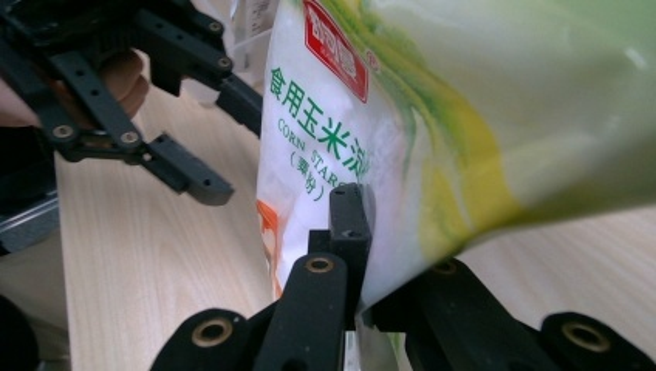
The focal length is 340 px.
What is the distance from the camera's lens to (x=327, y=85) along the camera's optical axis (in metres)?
0.111

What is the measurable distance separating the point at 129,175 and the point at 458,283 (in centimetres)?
29.7

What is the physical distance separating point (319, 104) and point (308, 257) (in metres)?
0.062

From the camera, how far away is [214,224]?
246 mm

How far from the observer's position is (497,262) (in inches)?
7.93

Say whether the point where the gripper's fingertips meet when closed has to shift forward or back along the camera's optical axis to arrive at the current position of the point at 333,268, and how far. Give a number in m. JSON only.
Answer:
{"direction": "back", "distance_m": 0.043}

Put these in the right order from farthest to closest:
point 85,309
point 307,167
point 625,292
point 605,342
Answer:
1. point 85,309
2. point 625,292
3. point 307,167
4. point 605,342

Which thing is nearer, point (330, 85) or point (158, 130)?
point (330, 85)

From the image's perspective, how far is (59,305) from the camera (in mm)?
322

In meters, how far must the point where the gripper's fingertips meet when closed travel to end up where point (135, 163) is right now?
0.102

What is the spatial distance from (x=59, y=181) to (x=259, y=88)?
19.7 centimetres

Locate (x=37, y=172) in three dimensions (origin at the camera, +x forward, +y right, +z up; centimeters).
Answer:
(107.5, -93.3, 4.2)

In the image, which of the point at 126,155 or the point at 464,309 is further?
the point at 126,155

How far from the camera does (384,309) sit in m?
0.078

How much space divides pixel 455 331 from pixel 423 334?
0.016 m

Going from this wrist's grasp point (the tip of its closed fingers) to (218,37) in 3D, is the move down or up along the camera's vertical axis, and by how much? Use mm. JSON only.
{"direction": "up", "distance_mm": 86}

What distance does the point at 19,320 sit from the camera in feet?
1.029

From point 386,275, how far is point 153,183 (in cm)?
25.7

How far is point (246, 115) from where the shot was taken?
0.181 metres

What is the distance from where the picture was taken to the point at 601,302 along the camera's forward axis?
181mm

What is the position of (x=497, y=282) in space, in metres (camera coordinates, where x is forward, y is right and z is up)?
(0.194, 0.099, -0.056)

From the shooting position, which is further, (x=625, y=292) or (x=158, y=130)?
(x=158, y=130)

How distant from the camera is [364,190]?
94 millimetres

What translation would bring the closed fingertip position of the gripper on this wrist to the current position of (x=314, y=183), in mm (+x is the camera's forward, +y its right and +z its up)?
(15, -14, 7)

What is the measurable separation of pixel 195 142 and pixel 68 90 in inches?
6.11

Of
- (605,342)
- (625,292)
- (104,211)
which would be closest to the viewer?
(605,342)

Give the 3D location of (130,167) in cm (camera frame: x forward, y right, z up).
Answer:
(29.3, -17.3, 1.6)
